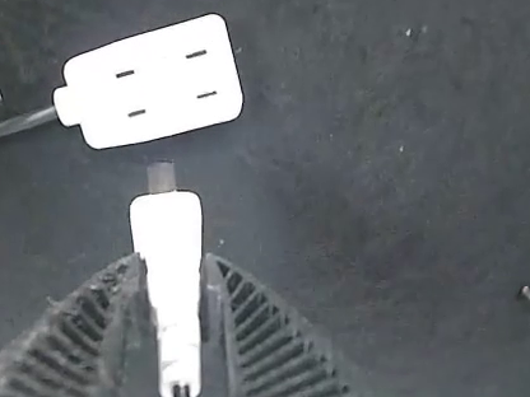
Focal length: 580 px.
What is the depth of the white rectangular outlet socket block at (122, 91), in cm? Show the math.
True size ≈ 5.6 cm
Opposite edges: (57, 109), (234, 63)
Size in the image = √((234 − 57)² + (109 − 63)²) = 183 px
Distance = focal length × true size ÷ size in the image = 580 × 5.6 ÷ 183 = 17.7 cm
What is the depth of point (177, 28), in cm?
17.4
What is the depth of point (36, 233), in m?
0.205
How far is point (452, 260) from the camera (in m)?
0.210
